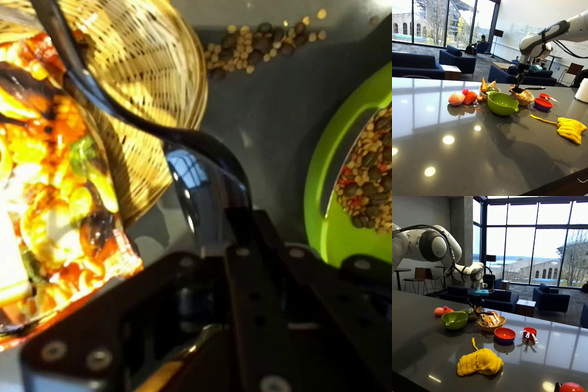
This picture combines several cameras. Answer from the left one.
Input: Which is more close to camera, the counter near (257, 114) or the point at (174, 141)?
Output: point at (174, 141)
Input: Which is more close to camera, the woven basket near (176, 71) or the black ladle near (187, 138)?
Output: black ladle
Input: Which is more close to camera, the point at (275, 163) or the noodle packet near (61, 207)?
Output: noodle packet near (61, 207)
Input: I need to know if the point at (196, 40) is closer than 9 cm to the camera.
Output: No
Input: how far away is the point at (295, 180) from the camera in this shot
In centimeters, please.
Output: 30.6
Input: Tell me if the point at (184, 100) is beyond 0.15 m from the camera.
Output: Yes
